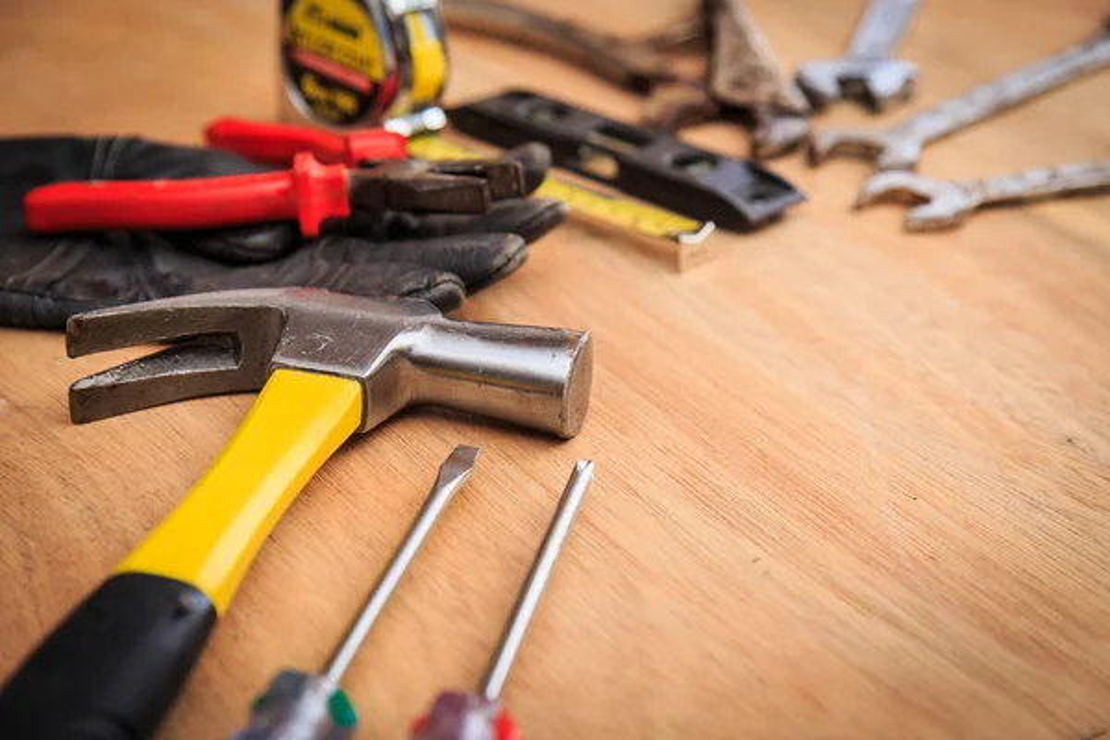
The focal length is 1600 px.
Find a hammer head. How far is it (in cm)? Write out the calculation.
Pixel: (333, 348)
Endpoints: (67, 337), (589, 370)
Size in the image = sqrt((589 - 67)^2 + (370 - 337)^2) = 523 px
Actual size ≈ 14.0 cm
Distance from the camera = focal length * actual size / size in the image = 1600 * 14.0 / 523 = 42.8 cm
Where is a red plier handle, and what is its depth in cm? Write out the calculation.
Pixel: (195, 200)
Endpoints: (24, 211), (346, 193)
Size in the image = sqrt((346 - 24)^2 + (211 - 193)^2) = 323 px
Actual size ≈ 9.6 cm
Distance from the camera = focal length * actual size / size in the image = 1600 * 9.6 / 323 = 47.6 cm
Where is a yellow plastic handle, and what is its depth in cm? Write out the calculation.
Pixel: (252, 483)
Endpoints: (172, 578), (341, 378)
Size in the image = sqrt((341 - 172)^2 + (578 - 378)^2) = 262 px
Actual size ≈ 6.3 cm
Distance from the camera = focal length * actual size / size in the image = 1600 * 6.3 / 262 = 38.5 cm
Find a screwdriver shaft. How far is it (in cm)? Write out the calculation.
Pixel: (535, 581)
Endpoints: (485, 698), (587, 461)
Size in the image = sqrt((587 - 485)^2 + (698 - 461)^2) = 258 px
Actual size ≈ 6.2 cm
Distance from the camera = focal length * actual size / size in the image = 1600 * 6.2 / 258 = 38.4 cm
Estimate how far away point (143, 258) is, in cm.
48.6
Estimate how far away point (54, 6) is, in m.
0.680
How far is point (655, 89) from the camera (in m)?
0.636
